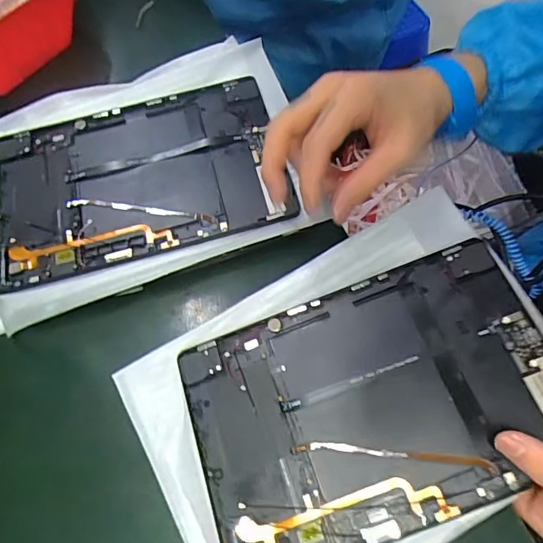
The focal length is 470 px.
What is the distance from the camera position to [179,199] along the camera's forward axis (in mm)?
381

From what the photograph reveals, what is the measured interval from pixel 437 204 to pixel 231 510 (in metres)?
0.256

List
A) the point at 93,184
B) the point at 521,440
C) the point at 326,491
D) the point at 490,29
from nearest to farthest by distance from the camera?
the point at 521,440
the point at 326,491
the point at 490,29
the point at 93,184

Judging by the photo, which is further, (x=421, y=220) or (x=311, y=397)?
(x=421, y=220)

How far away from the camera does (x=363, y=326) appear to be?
0.335 meters

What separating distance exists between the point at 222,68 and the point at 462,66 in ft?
0.706

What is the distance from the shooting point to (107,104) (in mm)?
419

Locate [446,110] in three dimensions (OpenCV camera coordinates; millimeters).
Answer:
(122, -113, 323)

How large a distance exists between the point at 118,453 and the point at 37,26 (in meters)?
0.408

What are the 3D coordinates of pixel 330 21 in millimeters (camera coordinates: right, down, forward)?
(90, -381, 706)

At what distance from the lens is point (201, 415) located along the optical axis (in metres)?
0.330

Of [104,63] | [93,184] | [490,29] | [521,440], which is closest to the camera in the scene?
[521,440]

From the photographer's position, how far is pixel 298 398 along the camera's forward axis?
32.2 cm

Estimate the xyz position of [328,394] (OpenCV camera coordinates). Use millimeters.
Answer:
(39, 82, 319)

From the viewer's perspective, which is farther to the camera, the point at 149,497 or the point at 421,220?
the point at 421,220

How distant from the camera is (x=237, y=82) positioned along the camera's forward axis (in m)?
0.427

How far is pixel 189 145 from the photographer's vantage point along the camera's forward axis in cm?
40.2

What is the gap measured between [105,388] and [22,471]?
0.232ft

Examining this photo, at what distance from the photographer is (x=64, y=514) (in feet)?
1.025

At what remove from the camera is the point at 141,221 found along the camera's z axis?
0.373m

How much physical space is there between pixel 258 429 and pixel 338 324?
3.55 inches

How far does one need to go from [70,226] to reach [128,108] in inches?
4.88
